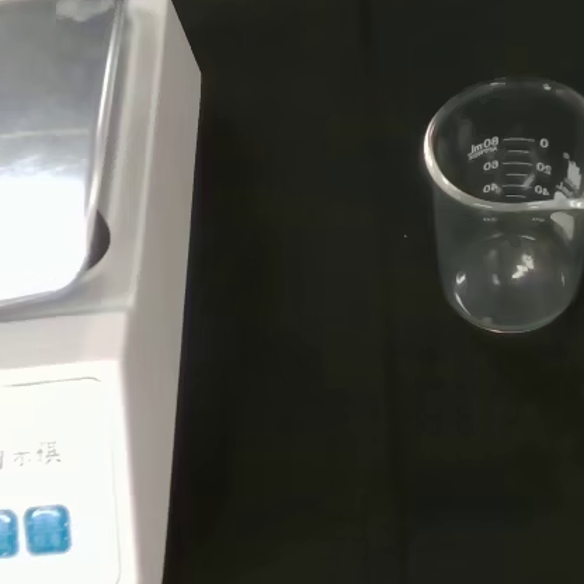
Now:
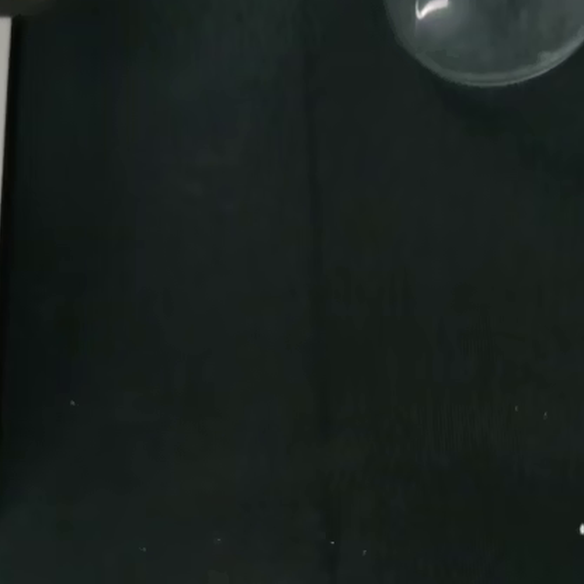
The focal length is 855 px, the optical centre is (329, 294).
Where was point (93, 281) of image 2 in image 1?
[236, 441]
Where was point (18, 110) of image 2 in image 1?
[185, 324]
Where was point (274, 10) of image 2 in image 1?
[362, 274]
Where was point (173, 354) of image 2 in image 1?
[294, 492]
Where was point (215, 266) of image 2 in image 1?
[323, 434]
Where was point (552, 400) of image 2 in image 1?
[550, 532]
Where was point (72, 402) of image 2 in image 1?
[221, 523]
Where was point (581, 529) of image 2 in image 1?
out of view
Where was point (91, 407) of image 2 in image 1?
[235, 527]
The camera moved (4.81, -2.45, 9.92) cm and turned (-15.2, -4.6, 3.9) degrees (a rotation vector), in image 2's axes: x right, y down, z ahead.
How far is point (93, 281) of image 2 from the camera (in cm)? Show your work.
Match in image 1: (236, 441)
Lens distortion: small
Corrected for the turn = (236, 441) rotated by (15.2, 4.6, -3.9) degrees = (308, 216)
Shift in x = 308 − 93 = 215 px
Pixels from centre = 308 − 329 = -21 px
Depth = (focal length × move right − pixels from centre × move ahead) / shift = (855 × 4.81 − (-21) × 9.92) / 215 = (4112.55 − (-208.32)) / 215 = 4320.87 / 215 = 20.1 cm
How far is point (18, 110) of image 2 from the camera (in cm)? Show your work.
Match in image 1: (185, 324)
Lens distortion: small
Corrected for the turn = (185, 324) rotated by (15.2, 4.6, -3.9) degrees = (247, 102)
Shift in x = 247 − 18 = 229 px
Pixels from centre = 247 − 329 = -82 px
Depth = (focal length × move right − pixels from centre × move ahead) / shift = (855 × 4.81 − (-82) × 9.92) / 229 = (4112.55 − (-813.44)) / 229 = 4925.99 / 229 = 21.5 cm
